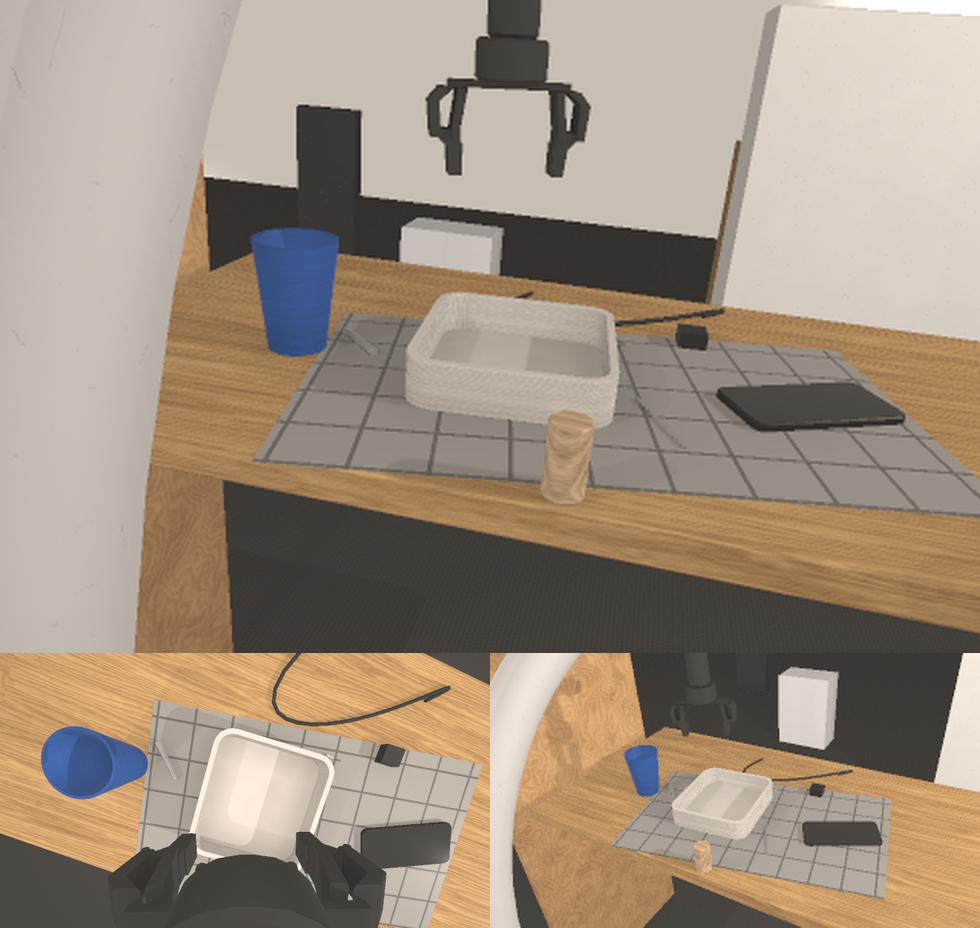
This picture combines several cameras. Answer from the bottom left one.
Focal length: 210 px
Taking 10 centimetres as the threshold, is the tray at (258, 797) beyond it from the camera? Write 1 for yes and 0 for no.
1
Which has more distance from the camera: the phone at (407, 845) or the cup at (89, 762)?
the phone
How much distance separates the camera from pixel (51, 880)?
117.1 centimetres
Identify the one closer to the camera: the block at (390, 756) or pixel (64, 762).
pixel (64, 762)
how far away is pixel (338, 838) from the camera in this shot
34.4 centimetres
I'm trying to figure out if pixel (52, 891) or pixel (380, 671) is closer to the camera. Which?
pixel (380, 671)
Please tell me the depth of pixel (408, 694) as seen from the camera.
31.5 centimetres
